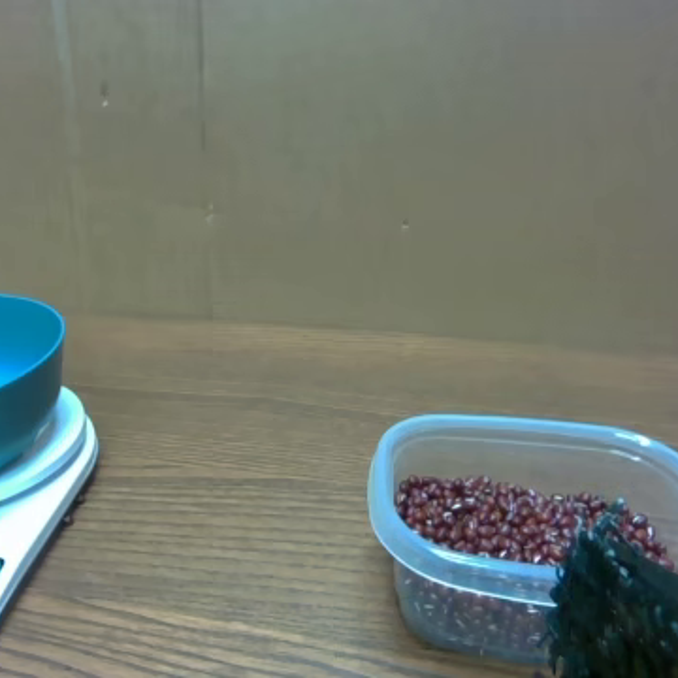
**Question:** In this picture, the white scale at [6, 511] is left of the gripper or right?
**Answer:** Left.

**Question:** how far forward must the claw go to be level with the white scale
**Answer:** 0.20 m.

